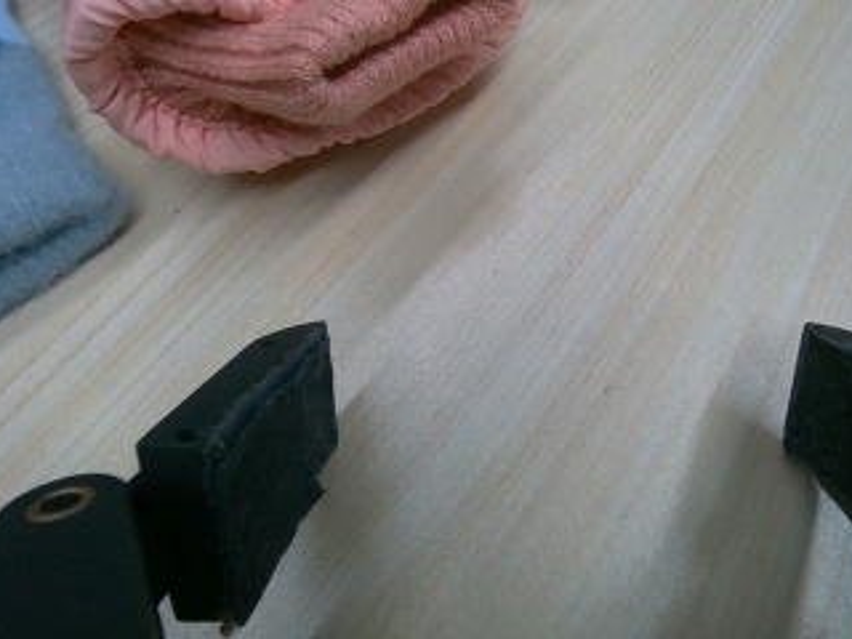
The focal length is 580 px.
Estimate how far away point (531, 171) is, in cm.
13.4
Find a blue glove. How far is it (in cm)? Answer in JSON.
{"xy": [11, 201], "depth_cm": 10.8}
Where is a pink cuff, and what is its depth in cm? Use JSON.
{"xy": [278, 81], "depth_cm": 9.2}
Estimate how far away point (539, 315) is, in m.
0.116
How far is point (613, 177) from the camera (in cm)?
13.3
